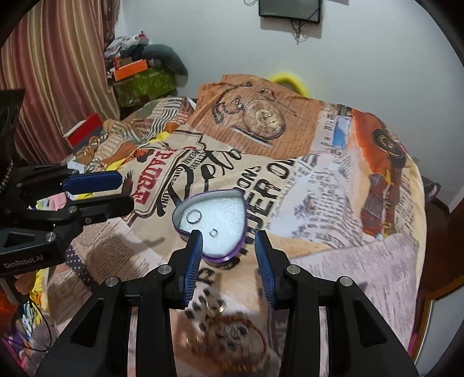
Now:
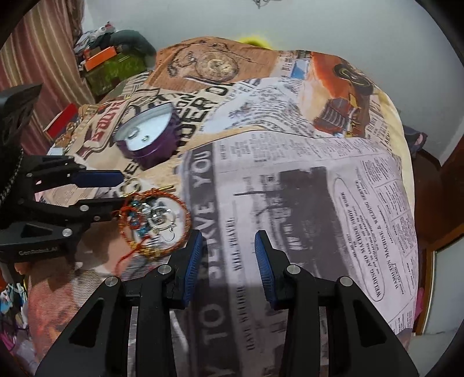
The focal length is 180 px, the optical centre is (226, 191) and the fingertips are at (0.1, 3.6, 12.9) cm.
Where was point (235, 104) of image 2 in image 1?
[297, 195]
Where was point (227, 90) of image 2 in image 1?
[288, 171]
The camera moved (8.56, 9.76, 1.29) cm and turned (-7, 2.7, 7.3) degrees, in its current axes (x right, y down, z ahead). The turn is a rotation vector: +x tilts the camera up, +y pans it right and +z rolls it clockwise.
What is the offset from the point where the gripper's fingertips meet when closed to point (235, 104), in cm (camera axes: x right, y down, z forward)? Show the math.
In image 1: (297, 195)
Lens distortion: too large to triangulate
Depth ≈ 26.2 cm
Right of the camera ≈ 1.4 cm
Down from the camera ≈ -13.9 cm
From the fingertips = (right, down, depth) - fingertips = (1.4, -13.9, 26.2) - (0.1, 3.6, 12.9) = (1.3, -17.5, 13.3) cm
Between the fingers? no
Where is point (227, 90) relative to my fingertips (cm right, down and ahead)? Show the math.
In image 1: (288, 171)
Lens distortion: too large to triangulate
Depth ≈ 28.4 cm
Right of the camera ≈ 0.2 cm
Down from the camera ≈ -18.1 cm
From the fingertips = (right, down, depth) - fingertips = (0.2, -18.1, 28.4) - (0.1, 3.6, 12.9) = (0.1, -21.7, 15.5) cm
Between the fingers? no
